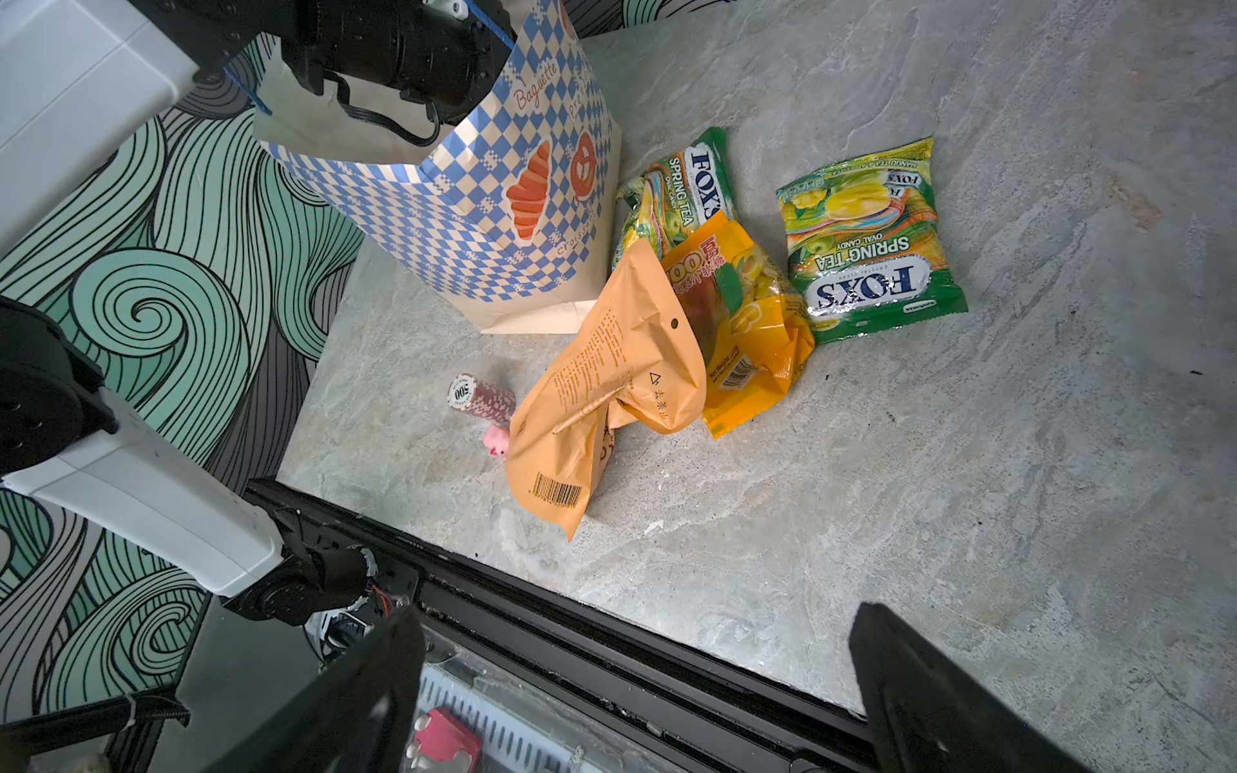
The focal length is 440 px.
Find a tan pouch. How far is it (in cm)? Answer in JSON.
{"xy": [629, 372], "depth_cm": 35.4}
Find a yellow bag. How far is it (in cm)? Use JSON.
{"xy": [741, 301], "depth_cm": 37.5}
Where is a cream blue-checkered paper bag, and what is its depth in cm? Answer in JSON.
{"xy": [513, 264], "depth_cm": 39.8}
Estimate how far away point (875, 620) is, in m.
0.09
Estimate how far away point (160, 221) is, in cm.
57.1
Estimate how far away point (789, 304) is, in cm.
37.8
